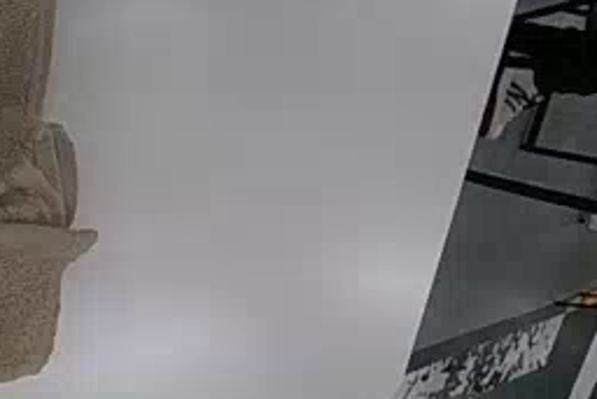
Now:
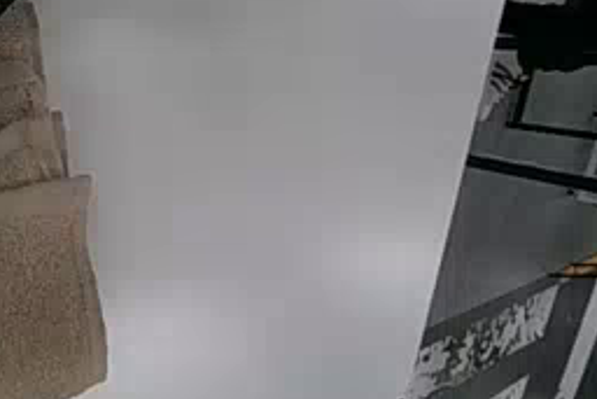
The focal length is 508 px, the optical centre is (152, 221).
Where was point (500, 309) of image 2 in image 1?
[503, 333]
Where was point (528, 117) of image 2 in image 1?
[542, 141]
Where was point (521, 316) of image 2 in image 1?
[524, 342]
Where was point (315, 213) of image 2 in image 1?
[314, 201]
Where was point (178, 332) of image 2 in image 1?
[170, 306]
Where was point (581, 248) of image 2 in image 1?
[591, 278]
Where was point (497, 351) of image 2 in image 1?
[498, 376]
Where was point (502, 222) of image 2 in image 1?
[510, 246]
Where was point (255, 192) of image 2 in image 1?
[254, 174]
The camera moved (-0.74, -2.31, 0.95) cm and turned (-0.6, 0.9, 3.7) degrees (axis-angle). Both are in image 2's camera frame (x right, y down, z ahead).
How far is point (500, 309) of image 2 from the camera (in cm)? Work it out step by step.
Same point in image 1: (503, 333)
Lens distortion: small
Corrected for the turn = (503, 333) rotated by (0.6, -0.9, -3.7) degrees = (497, 304)
Shift in y = 304 - 309 = -5 px, too small to triangulate
Depth: about 298.1 cm
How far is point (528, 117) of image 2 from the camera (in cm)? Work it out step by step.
Same point in image 1: (542, 141)
Lens distortion: small
Corrected for the turn = (542, 141) rotated by (0.6, -0.9, -3.7) degrees = (524, 112)
Shift in y = 112 - 117 = -5 px, too small to triangulate
Depth: about 235.6 cm
